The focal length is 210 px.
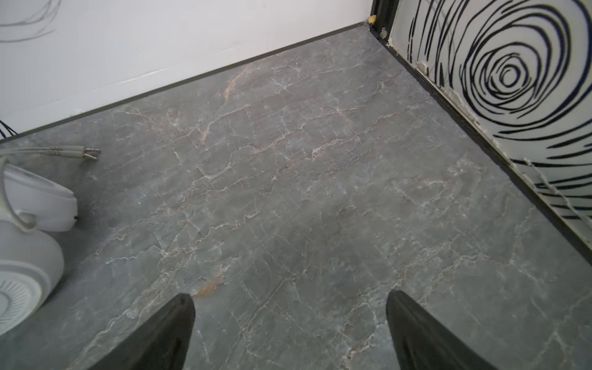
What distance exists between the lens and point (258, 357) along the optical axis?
5.93 inches

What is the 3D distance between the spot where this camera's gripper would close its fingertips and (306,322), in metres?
0.080

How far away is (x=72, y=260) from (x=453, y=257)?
34.4cm

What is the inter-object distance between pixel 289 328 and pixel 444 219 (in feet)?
0.505

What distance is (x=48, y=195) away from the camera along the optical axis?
177 millimetres

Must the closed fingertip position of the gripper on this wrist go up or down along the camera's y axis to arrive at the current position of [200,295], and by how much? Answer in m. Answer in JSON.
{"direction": "down", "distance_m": 0.037}

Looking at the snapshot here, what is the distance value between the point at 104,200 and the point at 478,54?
45.6 centimetres

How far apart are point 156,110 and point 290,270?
27.3cm

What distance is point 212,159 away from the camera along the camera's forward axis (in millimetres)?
238

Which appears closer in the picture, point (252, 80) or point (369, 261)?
point (369, 261)

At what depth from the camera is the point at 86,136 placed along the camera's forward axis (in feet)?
0.920

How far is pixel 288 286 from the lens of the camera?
0.555 feet

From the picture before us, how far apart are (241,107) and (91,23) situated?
211 millimetres

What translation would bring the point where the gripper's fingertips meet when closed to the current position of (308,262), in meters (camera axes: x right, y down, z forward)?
(0.017, 0.013, 0.081)

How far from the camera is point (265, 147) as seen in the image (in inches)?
9.34

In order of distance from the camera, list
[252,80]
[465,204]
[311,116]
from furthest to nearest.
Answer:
1. [252,80]
2. [311,116]
3. [465,204]

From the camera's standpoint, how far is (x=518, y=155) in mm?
234

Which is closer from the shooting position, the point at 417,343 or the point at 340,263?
the point at 417,343

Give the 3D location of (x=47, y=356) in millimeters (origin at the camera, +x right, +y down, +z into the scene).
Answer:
(-195, 131, 166)

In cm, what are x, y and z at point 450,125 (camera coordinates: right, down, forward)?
(17.3, -5.9, 22.1)

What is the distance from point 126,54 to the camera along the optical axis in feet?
0.972

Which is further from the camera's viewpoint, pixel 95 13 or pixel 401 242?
pixel 95 13

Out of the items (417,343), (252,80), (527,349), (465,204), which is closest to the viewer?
(417,343)

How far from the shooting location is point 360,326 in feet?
0.497

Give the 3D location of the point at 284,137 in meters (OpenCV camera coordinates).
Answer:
(-0.005, -0.051, 0.241)

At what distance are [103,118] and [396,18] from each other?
47.3 cm

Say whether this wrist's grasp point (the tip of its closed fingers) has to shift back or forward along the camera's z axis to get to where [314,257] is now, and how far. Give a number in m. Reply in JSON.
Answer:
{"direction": "forward", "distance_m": 0.083}
